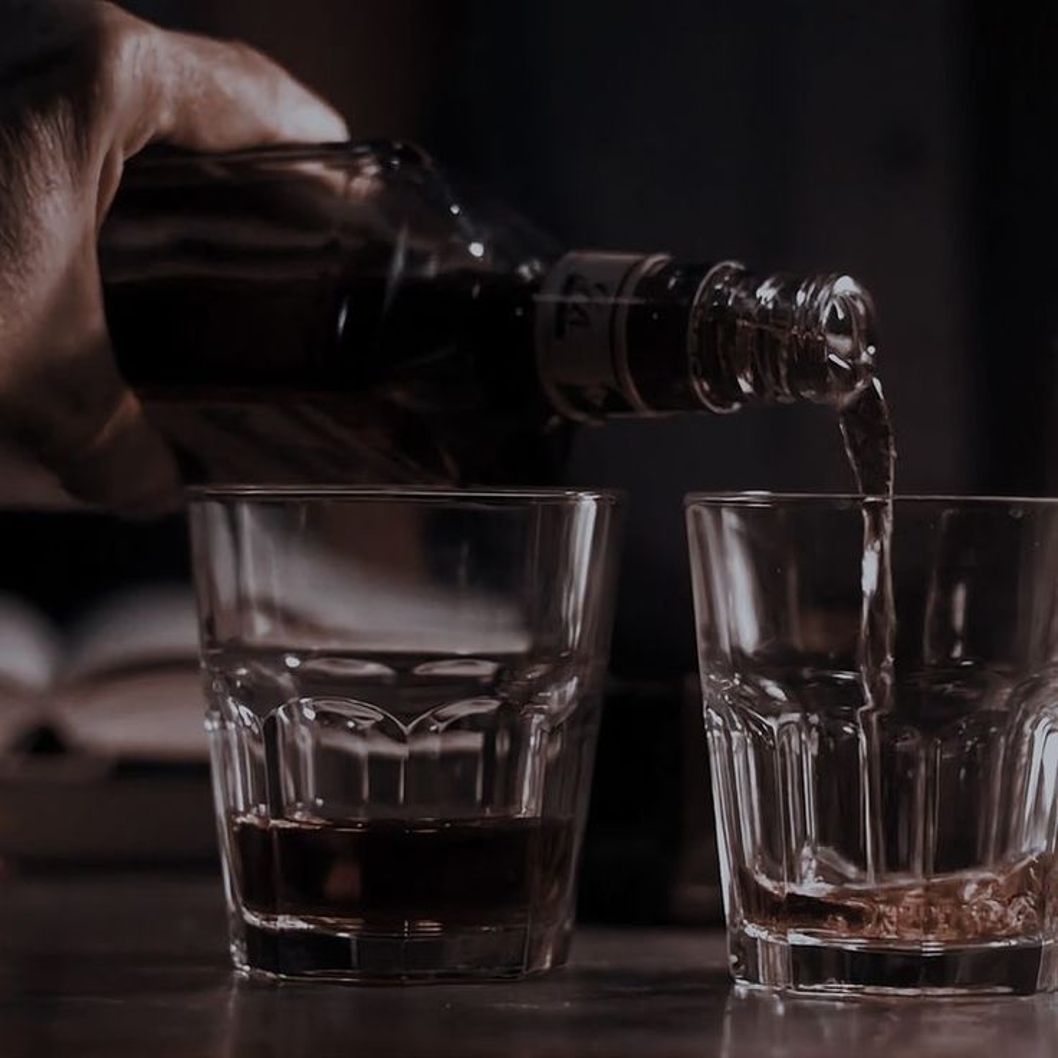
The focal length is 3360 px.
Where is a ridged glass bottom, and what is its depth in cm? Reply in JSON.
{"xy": [398, 953], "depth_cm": 65.7}
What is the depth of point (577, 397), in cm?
77.1
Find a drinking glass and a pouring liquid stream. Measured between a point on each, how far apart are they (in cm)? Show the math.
Drinking glass: at (403, 720), depth ~ 67.0 cm
Pouring liquid stream: at (877, 594), depth ~ 63.5 cm
Offset in the image plane ~ 9.5 cm
Depth offset = 67.0 - 63.5 = 3.5 cm
Total distance = sqrt(offset in the image plane**2 + depth offset**2) = sqrt(9.5**2 + 3.5**2) = 10.1 cm
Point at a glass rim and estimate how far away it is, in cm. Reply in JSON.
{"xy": [397, 493], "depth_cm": 66.0}
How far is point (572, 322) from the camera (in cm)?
76.1
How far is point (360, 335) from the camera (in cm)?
77.6
